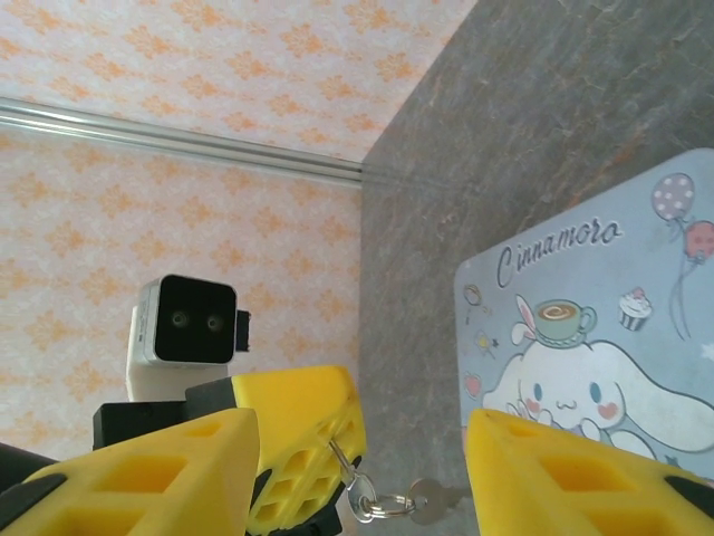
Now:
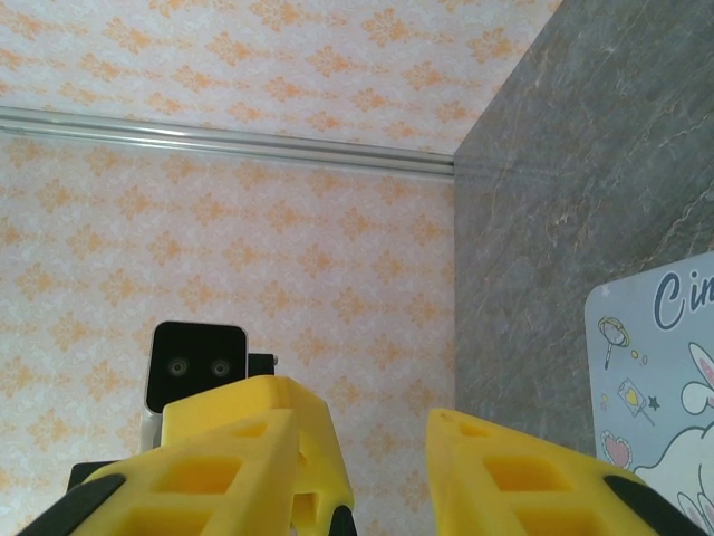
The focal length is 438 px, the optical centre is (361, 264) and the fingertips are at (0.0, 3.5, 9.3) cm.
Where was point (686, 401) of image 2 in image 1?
[513, 336]
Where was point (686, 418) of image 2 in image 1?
[513, 348]
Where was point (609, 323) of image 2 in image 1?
[470, 289]
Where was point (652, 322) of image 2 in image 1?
[495, 283]
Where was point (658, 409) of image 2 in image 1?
[497, 346]
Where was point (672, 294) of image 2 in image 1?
[507, 261]
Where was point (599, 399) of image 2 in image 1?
[462, 347]
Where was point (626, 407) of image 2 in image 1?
[479, 350]
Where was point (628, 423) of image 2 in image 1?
[480, 362]
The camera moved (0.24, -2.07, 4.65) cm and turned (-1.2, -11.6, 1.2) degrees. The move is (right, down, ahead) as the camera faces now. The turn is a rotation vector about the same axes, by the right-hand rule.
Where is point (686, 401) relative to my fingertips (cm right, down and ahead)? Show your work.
Same point in image 1: (513, 336)
Lens distortion: small
Without the rotation = (513, 336) rotated by (1.2, 11.6, -1.2) degrees = (622, 329)
Disparity in y = 329 - 401 = -72 px
Pixels from centre = 329 - 264 = 65 px
Depth = (focal length × move down - pixels from centre × move ahead) / disparity = (438 × (-2.07) - 65 × 4.65) / (-72) = (-906.66 - 302.25) / (-72) = -1208.91 / (-72) = 16.8 cm
Right of the camera ≈ 12.7 cm
Down from the camera ≈ 5.3 cm
From the fingertips = (right, down, depth) - fingertips = (12.7, 5.3, 16.8) - (0.0, 3.5, 9.3) = (12.7, 1.8, 7.5) cm
Is that point where the fingertips would close? no
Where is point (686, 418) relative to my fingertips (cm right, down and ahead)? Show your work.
Same point in image 1: (513, 348)
Lens distortion: small
Without the rotation = (513, 348) rotated by (1.2, 11.6, -1.2) degrees = (622, 342)
Disparity in y = 342 - 418 = -76 px
Pixels from centre = 342 - 264 = 78 px
Depth = (focal length × move down - pixels from centre × move ahead) / disparity = (438 × (-2.07) - 78 × 4.65) / (-76) = (-906.66 - 362.7) / (-76) = -1269.36 / (-76) = 16.7 cm
Right of the camera ≈ 12.6 cm
Down from the camera ≈ 5.9 cm
From the fingertips = (right, down, depth) - fingertips = (12.6, 5.9, 16.7) - (0.0, 3.5, 9.3) = (12.6, 2.4, 7.4) cm
Is that point where the fingertips would close? no
